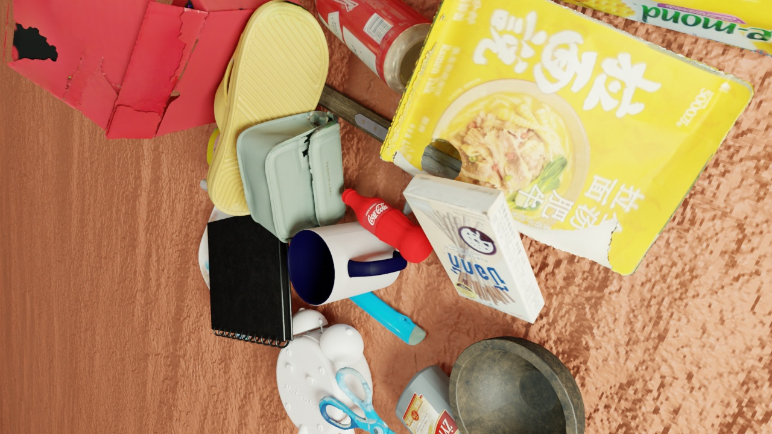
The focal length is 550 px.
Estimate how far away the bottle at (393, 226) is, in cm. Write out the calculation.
Endpoints: (344, 190), (429, 255)
True size ~ 10.9 cm
Size in the image = sqrt((429 - 344)**2 + (255 - 190)**2) = 107 px
Distance = focal length * true size / size in the image = 550 * 10.9 / 107 = 56.0 cm
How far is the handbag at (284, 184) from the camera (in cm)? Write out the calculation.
Endpoints: (285, 116), (285, 242)
True size ~ 13.8 cm
Size in the image = 242 - 116 = 126 px
Distance = focal length * true size / size in the image = 550 * 13.8 / 126 = 60.2 cm
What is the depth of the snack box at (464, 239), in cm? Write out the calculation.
Endpoints: (445, 178), (524, 320)
True size ~ 13.5 cm
Size in the image = sqrt((524 - 445)**2 + (320 - 178)**2) = 162 px
Distance = focal length * true size / size in the image = 550 * 13.5 / 162 = 45.8 cm
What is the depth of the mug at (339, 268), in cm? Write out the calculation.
Endpoints: (292, 286), (406, 261)
True size ~ 12.3 cm
Size in the image = sqrt((406 - 292)**2 + (286 - 261)**2) = 117 px
Distance = focal length * true size / size in the image = 550 * 12.3 / 117 = 57.8 cm
